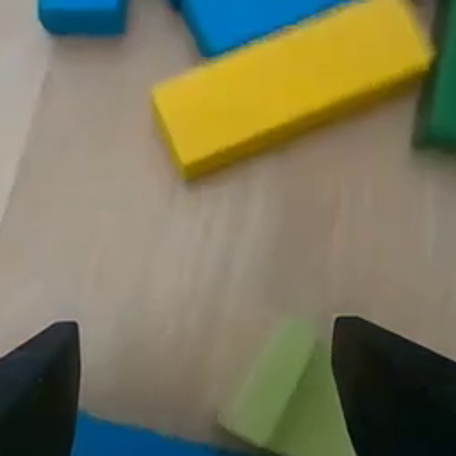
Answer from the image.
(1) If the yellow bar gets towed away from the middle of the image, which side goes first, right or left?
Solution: Right.
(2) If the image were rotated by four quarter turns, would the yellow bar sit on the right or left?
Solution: Right.
